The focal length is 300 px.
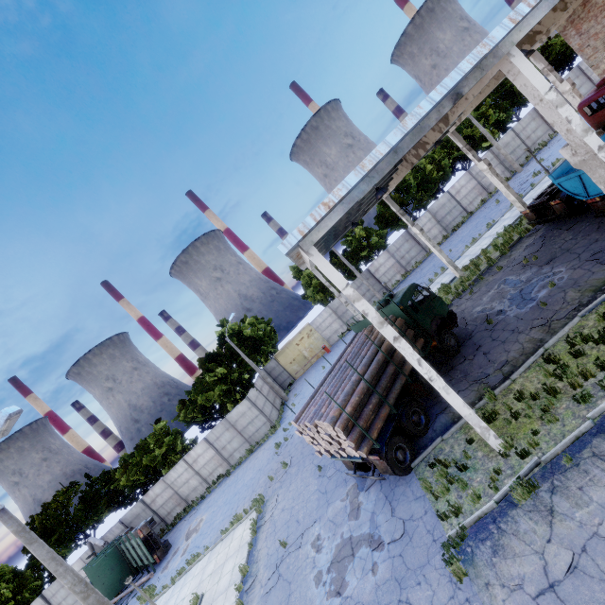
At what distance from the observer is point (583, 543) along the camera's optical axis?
568cm

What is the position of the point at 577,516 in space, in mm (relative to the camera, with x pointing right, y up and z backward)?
(5500, -4288, -6059)

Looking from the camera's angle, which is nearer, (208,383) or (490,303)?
(490,303)

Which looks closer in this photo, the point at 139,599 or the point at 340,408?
the point at 340,408

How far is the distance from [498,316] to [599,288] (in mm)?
3778

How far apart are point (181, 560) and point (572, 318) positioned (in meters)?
25.4

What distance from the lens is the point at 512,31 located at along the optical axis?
287 inches

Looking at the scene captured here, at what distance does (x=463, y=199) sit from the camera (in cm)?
3322

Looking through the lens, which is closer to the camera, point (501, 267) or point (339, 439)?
point (339, 439)

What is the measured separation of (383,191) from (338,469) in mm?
12129

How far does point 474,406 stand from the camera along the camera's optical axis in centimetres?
1056

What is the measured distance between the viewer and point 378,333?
41.1 ft

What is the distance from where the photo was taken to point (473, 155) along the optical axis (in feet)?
66.3

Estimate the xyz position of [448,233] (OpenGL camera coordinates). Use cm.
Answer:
(1616, 769, -3347)

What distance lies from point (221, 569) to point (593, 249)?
72.9ft

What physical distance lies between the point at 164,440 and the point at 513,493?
30058 mm

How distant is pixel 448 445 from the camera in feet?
33.0

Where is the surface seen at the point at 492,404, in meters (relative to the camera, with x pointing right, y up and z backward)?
(6.28, -3.35, -9.98)

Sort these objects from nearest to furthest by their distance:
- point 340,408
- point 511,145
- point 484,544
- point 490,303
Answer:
1. point 484,544
2. point 340,408
3. point 490,303
4. point 511,145

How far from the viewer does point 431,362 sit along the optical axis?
41.0 ft

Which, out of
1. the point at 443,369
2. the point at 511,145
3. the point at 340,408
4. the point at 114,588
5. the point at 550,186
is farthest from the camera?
the point at 511,145

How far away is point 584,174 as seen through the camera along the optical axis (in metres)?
11.5

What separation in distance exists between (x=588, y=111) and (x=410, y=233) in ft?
52.8
